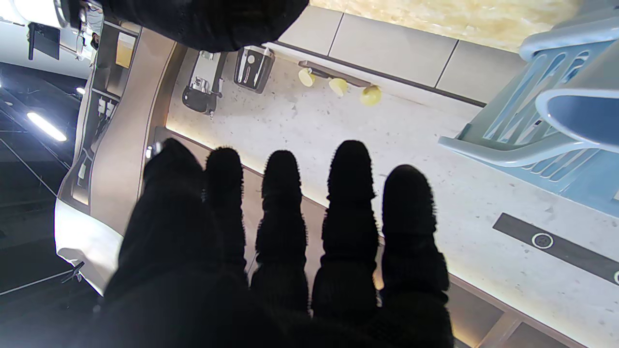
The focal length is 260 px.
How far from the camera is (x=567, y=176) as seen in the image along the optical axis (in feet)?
1.299

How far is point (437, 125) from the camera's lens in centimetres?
53.7

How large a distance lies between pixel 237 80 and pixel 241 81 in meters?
0.014

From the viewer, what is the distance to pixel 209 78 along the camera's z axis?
0.717m

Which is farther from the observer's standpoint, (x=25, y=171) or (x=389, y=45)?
(x=25, y=171)

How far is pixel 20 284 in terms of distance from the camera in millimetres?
2327

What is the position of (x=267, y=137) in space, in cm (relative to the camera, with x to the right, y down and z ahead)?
(-7.1, -11.3, 68.9)

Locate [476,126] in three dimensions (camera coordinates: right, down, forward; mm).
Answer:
(224, -66, 323)

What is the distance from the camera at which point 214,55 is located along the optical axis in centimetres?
70.8

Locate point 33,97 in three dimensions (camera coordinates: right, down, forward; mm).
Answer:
(-3325, -1050, 3303)

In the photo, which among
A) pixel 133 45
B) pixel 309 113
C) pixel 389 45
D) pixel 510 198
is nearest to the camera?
pixel 510 198

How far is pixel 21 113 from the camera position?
3.031 meters

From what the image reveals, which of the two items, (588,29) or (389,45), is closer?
(588,29)

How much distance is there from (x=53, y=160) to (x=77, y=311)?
6.137 ft

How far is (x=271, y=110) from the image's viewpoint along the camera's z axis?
2.218ft

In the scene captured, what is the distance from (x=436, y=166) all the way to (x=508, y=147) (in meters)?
0.284

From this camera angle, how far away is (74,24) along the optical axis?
7.45 inches

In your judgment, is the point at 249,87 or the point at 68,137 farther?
the point at 68,137

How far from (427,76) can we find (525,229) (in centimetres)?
34.9

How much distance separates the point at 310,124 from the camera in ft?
2.105

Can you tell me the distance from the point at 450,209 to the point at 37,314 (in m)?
3.475

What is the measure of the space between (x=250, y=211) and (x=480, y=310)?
574 millimetres

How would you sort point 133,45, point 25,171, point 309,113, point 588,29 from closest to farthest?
1. point 588,29
2. point 309,113
3. point 133,45
4. point 25,171
